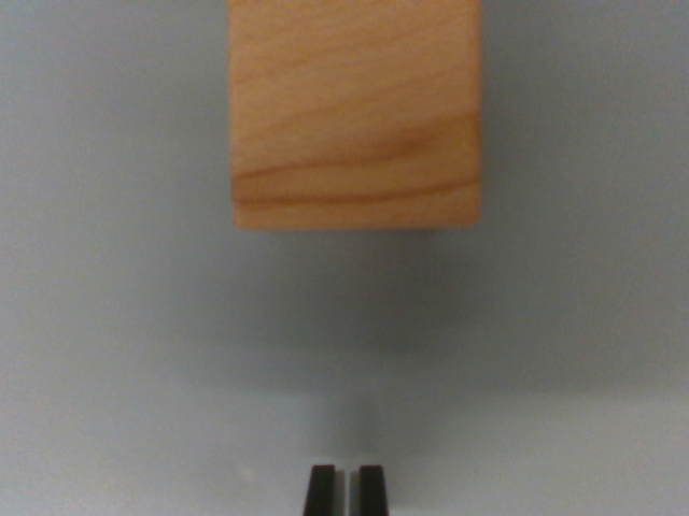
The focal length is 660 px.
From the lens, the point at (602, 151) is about 15.7 centimetres away.
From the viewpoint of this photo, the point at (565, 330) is 15.9 centimetres away.
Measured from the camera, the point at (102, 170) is 15.5 centimetres away.
